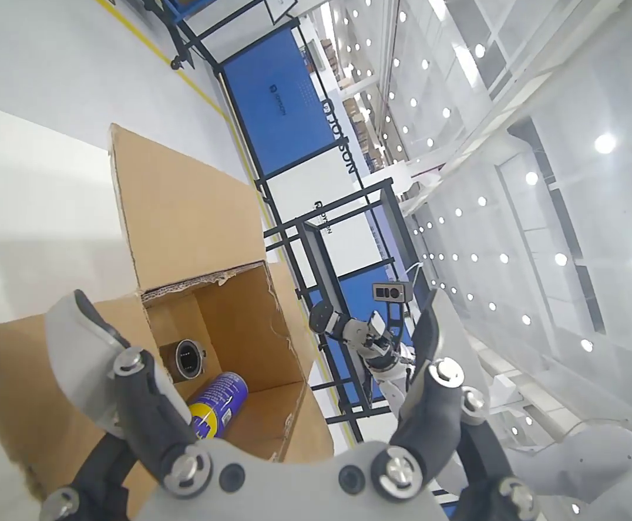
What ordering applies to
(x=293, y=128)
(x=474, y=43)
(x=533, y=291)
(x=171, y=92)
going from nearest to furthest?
(x=171, y=92)
(x=293, y=128)
(x=474, y=43)
(x=533, y=291)

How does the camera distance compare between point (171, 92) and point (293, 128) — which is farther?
point (293, 128)

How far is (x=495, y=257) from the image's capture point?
18.479 feet

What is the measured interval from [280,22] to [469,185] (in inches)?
172.15

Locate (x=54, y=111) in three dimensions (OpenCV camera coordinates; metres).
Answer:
(-1.102, -0.638, 1.079)

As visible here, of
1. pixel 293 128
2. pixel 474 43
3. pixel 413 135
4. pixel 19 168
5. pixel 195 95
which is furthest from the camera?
pixel 413 135

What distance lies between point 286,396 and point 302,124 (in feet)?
10.981

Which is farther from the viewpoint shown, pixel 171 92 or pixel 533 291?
pixel 533 291

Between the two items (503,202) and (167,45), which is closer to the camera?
(167,45)

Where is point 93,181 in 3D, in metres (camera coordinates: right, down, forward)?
(-0.320, -0.116, 0.379)

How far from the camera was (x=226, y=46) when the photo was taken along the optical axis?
3.288 metres

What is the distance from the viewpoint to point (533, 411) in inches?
183.38

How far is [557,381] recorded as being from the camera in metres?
4.797

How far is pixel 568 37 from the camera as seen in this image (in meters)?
3.202

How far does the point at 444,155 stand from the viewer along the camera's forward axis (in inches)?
204.58

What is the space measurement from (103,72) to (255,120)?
2071mm

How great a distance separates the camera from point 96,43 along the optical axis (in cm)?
148.9

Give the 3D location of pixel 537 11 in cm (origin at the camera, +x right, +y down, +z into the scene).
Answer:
(258.9, -290.6, 328.6)

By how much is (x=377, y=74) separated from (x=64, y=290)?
22.305ft

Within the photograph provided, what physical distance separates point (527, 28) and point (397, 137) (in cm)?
289.2

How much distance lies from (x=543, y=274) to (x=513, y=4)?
3.847 metres

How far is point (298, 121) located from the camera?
3292 mm

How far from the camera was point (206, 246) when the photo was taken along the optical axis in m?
0.277
